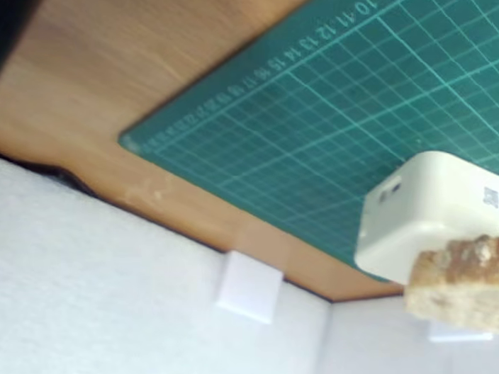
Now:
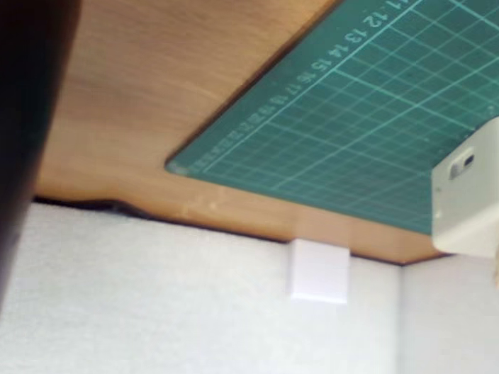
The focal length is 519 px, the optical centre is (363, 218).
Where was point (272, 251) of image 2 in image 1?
[208, 257]
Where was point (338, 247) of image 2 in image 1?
[273, 268]
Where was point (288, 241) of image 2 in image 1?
[225, 251]
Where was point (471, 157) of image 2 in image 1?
[398, 185]
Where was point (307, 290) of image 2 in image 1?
[233, 301]
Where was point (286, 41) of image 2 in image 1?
[249, 36]
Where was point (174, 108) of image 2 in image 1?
[139, 80]
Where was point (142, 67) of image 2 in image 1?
[118, 33]
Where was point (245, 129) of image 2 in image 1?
[201, 115]
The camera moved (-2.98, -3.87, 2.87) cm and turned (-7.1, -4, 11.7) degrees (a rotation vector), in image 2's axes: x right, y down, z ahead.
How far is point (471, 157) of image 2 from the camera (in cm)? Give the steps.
In image 1: (398, 185)
Lens distortion: small
With the camera's turn undone = (398, 185) rotated by (7.1, 4, -11.7) degrees = (421, 109)
Shift in x = 421 - 471 = -50 px
Pixels from centre = 421 - 363 = 58 px
Depth = (focal length * move right - pixels from centre * move ahead) / shift = (519 * (-2.98) - 58 * 2.87) / (-50) = (-1546.62 - 166.46) / (-50) = -1713.08 / (-50) = 34.3 cm
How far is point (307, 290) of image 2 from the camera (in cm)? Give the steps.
In image 1: (233, 301)
Lens distortion: small
With the camera's turn undone = (233, 301) rotated by (7.1, 4, -11.7) degrees = (285, 256)
Shift in y = 256 - 290 = -34 px
Pixels from centre = 256 - 218 = 38 px
Depth = (focal length * move down - pixels from centre * move ahead) / shift = (519 * (-3.87) - 38 * 2.87) / (-34) = (-2008.53 - 109.06) / (-34) = -2117.59 / (-34) = 62.3 cm
